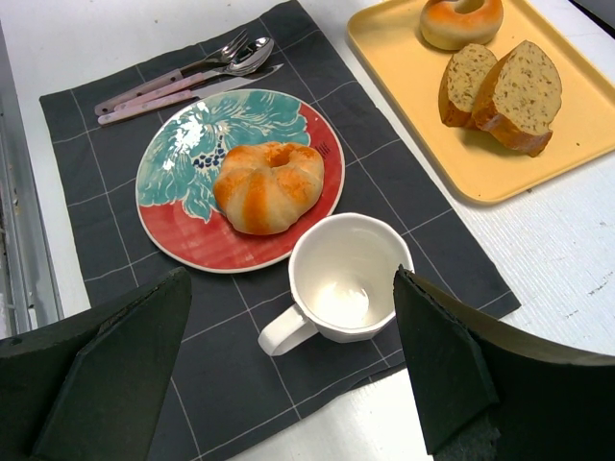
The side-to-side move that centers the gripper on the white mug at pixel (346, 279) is 0.04 m right.
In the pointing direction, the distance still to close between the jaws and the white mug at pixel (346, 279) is 0.09 m.
